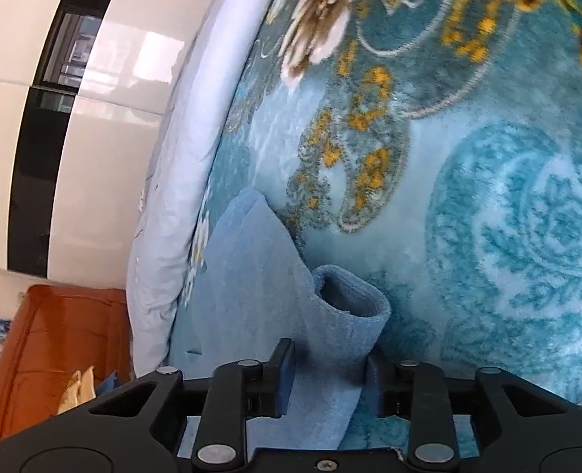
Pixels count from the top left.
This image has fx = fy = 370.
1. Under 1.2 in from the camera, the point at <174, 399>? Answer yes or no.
no
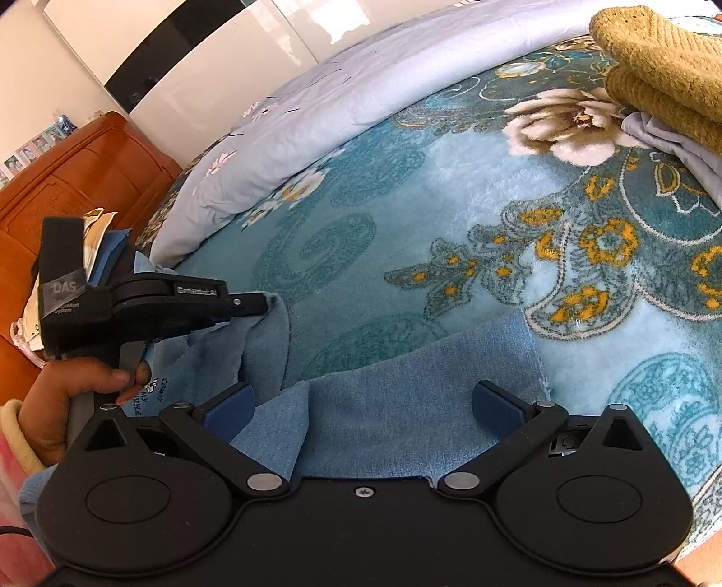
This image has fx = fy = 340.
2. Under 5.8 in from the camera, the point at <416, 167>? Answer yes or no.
no
